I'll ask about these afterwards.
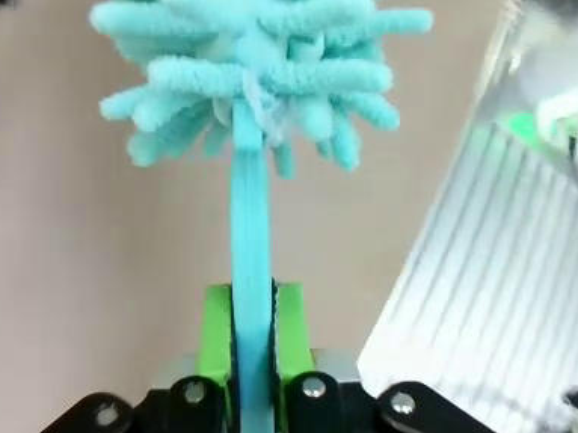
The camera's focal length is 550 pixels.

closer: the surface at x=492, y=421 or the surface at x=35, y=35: The surface at x=35, y=35.
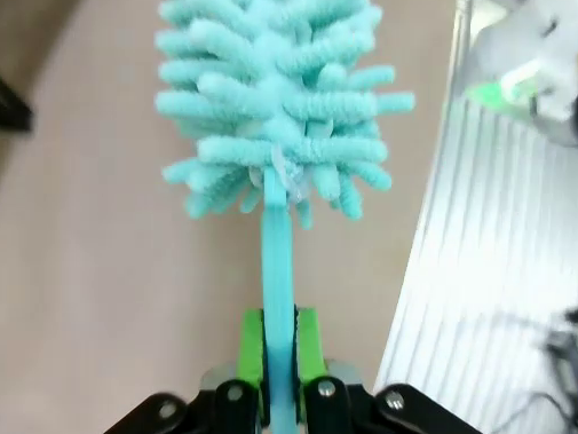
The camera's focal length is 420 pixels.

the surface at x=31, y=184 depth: 34 centimetres.
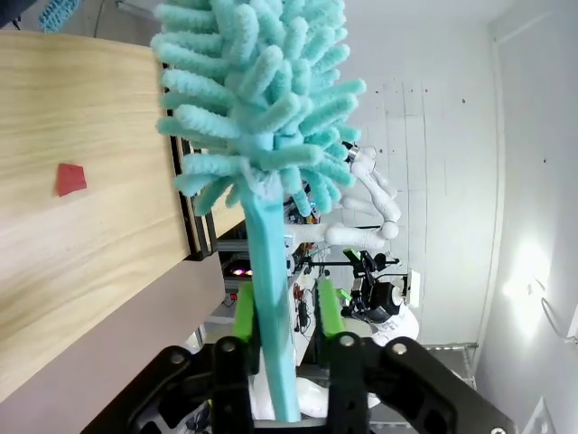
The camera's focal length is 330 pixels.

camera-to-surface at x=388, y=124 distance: 310 centimetres.
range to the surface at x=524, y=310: 247 centimetres.
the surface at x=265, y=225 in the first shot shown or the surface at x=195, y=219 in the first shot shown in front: The surface at x=265, y=225 in the first shot shown.
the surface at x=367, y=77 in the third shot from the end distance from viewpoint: 12 centimetres.
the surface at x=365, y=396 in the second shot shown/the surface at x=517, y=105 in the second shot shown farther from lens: The surface at x=517, y=105 in the second shot shown.
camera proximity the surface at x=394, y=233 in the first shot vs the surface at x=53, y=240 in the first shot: The surface at x=53, y=240 in the first shot.
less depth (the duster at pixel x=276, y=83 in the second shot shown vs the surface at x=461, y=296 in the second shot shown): The duster at pixel x=276, y=83 in the second shot shown.
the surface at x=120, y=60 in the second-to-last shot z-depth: 37 centimetres.
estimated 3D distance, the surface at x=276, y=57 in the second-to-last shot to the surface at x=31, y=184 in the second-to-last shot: 32 centimetres.
